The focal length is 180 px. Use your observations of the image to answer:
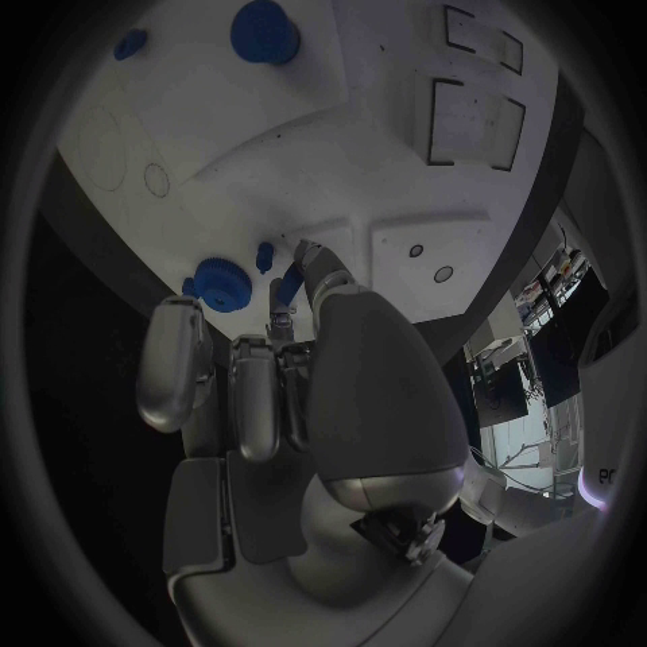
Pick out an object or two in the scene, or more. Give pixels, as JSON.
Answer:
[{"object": "small blue peg", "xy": [290, 286]}]

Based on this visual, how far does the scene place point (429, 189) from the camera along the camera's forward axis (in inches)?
4.13

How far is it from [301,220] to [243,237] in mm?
50

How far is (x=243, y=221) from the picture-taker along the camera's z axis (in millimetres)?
125

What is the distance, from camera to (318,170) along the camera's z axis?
0.101 metres

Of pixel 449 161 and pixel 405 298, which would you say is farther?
pixel 405 298

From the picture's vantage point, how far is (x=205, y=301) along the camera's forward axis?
0.540 feet

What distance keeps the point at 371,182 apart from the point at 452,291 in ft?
0.520

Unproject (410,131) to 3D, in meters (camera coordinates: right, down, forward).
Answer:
(0.055, -0.092, 0.078)

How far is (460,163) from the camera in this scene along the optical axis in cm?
8.6

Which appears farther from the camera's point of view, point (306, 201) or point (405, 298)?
point (405, 298)

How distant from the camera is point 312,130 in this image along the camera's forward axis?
81 millimetres

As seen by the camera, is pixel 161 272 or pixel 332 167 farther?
pixel 161 272

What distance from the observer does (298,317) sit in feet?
0.763

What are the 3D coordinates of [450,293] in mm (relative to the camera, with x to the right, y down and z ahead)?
(163, -29, 189)

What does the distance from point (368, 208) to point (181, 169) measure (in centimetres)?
12.9

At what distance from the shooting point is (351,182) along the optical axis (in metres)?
0.107

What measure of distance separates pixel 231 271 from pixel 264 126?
109 mm
